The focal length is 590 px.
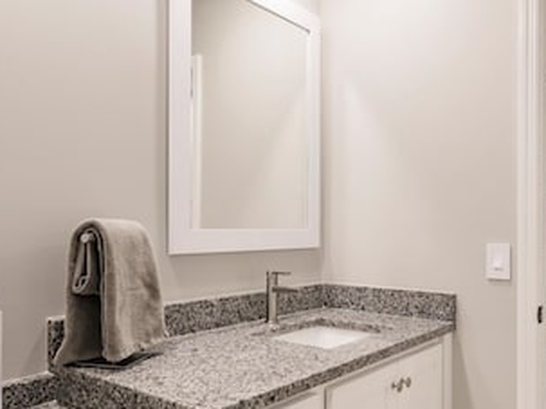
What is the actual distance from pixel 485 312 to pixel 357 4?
49.2 inches

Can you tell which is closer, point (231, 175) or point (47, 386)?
point (47, 386)

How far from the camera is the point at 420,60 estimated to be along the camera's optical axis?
7.08 feet

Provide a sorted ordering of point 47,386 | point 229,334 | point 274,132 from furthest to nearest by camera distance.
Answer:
point 274,132 → point 229,334 → point 47,386

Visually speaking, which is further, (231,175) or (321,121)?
(321,121)

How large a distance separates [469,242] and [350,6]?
103 centimetres

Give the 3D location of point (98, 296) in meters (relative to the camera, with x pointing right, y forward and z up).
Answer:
(-0.44, 1.45, -0.23)

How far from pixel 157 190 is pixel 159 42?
44 centimetres

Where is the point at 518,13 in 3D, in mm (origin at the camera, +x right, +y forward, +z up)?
(783, 1955, 608)

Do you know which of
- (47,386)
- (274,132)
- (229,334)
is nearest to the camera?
(47,386)

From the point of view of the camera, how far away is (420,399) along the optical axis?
1.83m

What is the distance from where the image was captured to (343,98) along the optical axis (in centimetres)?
236

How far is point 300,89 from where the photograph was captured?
90.9 inches

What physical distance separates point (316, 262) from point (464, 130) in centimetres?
75

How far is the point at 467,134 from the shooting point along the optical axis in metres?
2.04

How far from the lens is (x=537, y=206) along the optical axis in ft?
6.19

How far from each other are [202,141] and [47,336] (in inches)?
30.3

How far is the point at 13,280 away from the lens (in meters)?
1.38

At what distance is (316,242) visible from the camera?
233 centimetres

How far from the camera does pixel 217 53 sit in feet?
6.35

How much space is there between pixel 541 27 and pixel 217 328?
1.42m

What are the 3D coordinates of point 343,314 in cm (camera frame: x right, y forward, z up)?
(26, 221, -42)

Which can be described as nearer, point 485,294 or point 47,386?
point 47,386
